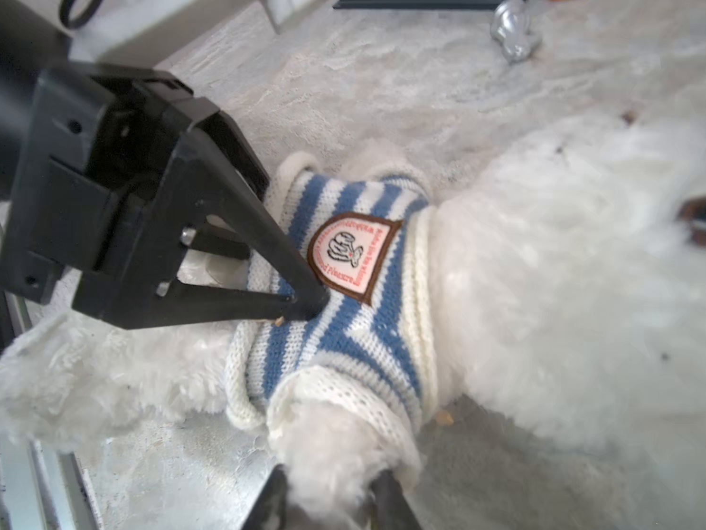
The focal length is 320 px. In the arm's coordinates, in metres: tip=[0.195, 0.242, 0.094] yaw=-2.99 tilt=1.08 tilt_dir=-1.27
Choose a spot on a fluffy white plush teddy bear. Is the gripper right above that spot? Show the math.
Fluffy white plush teddy bear: at (617, 333)
Where the gripper would land: (319, 483)
Gap right in the picture ≈ 0.086 m
Gap up in the picture ≈ 0.029 m
Picture right, in the arm's axes = (cos(yaw), sin(yaw)) = (cos(-2.99), sin(-2.99)) = (-0.989, -0.151)
Picture up, in the arm's axes = (-sin(yaw), cos(yaw)) = (0.151, -0.989)
Move = gap right × picture right + gap up × picture up = 0.086 × (-0.989, -0.151) + 0.029 × (0.151, -0.989) = (-0.081, -0.042) m
Goal = tip + move = (0.195, 0.242) + (-0.081, -0.042) = (0.114, 0.200) m
Length of the move = √((-0.081)² + (-0.042)²) = 0.091 m
Lined up (within 0.02 m)? 0.091 ≥ 0.02, so no
